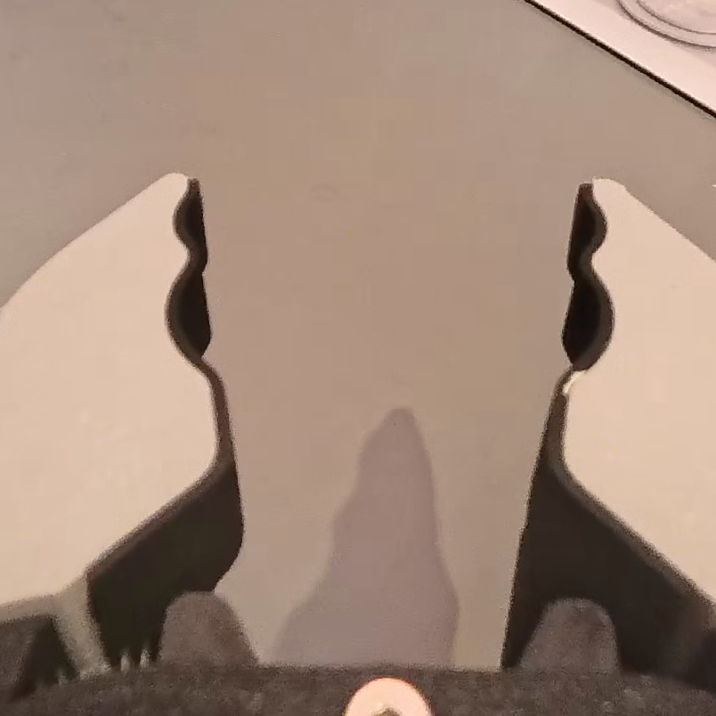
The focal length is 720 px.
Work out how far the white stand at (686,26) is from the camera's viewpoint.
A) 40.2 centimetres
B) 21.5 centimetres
A
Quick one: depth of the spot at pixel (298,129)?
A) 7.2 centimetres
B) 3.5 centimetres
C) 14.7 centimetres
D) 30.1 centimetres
D
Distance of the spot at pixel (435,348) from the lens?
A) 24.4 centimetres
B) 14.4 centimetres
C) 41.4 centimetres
A
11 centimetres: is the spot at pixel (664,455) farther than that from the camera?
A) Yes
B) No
B
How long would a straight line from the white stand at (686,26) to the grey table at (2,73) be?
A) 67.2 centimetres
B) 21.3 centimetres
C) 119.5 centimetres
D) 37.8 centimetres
D
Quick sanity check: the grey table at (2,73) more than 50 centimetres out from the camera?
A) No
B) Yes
A
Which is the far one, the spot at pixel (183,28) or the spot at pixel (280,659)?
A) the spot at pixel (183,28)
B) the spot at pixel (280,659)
A
